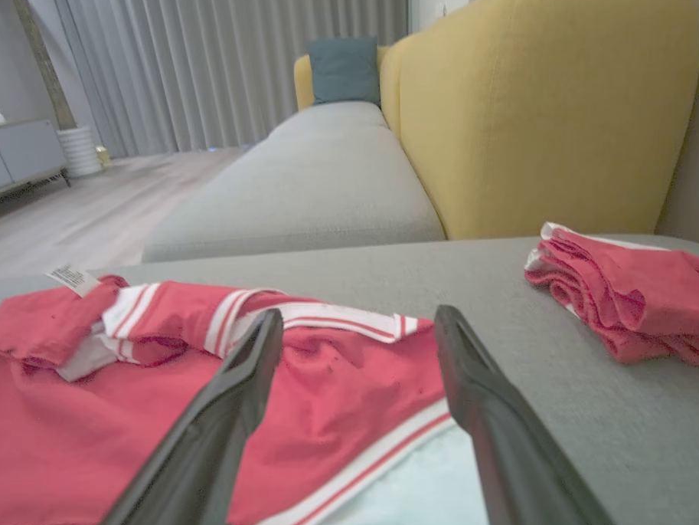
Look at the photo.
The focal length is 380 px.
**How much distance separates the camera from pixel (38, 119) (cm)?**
~260.7 centimeters

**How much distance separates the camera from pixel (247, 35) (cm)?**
~341.5 centimeters

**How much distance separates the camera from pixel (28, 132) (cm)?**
~251.6 centimeters

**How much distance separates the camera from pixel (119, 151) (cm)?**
~384.7 centimeters

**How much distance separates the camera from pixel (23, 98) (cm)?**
~289.9 centimeters

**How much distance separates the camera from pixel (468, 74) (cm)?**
~56.0 centimeters

